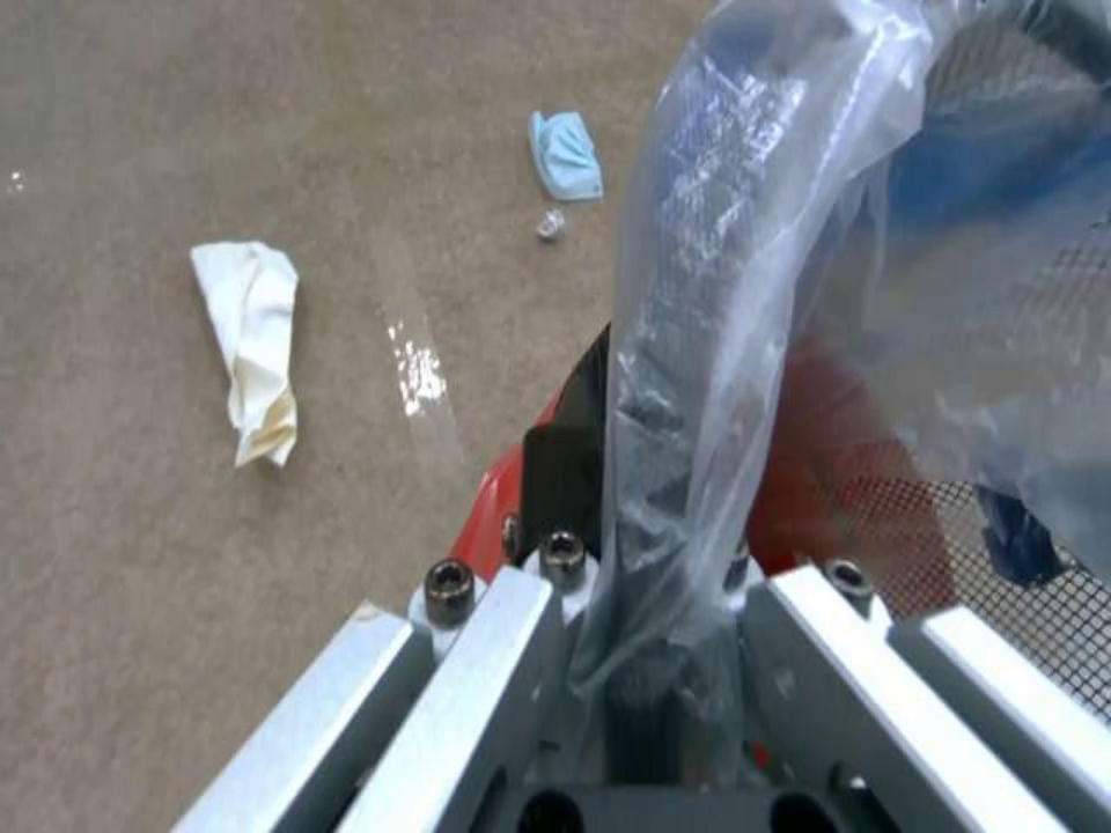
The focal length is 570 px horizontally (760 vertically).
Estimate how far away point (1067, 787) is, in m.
0.061
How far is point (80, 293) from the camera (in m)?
0.569
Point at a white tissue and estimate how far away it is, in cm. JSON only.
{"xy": [249, 281], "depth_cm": 54.4}
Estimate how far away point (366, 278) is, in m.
0.616
